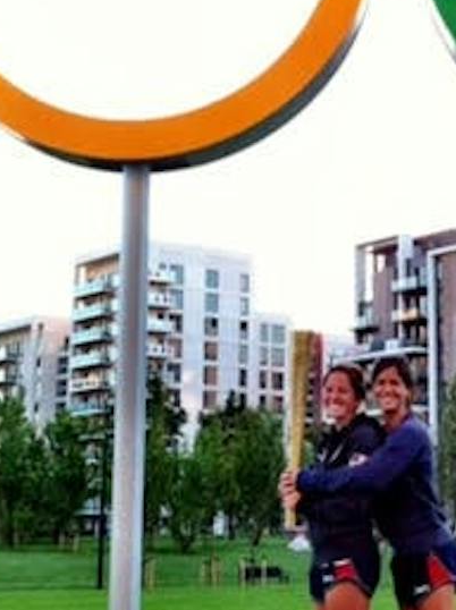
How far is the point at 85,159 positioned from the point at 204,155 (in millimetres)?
643

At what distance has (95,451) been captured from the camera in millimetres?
58734

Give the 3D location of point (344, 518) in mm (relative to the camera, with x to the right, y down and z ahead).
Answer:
(547, 1000, 6420)

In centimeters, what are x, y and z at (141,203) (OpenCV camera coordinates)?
(-47, -56, 752)

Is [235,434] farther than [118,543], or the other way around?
[235,434]

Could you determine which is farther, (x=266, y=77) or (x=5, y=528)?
(x=5, y=528)

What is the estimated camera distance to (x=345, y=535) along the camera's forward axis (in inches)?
253

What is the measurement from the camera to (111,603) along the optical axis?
288 inches

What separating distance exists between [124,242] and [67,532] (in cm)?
5751

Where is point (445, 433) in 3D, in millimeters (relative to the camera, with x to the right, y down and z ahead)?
(7512, 4459, 46995)

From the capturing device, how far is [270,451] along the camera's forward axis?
181ft

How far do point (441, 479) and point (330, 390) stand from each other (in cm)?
3990

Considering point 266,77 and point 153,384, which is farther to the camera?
point 153,384

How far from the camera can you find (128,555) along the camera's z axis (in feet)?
23.6

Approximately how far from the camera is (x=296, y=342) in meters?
6.86

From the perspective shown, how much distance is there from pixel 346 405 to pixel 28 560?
45583mm

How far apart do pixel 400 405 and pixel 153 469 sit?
4094cm

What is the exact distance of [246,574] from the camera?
40514 millimetres

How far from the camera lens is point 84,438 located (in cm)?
5668

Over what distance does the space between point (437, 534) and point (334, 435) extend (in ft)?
2.22

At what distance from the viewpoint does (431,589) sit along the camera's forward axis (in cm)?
635
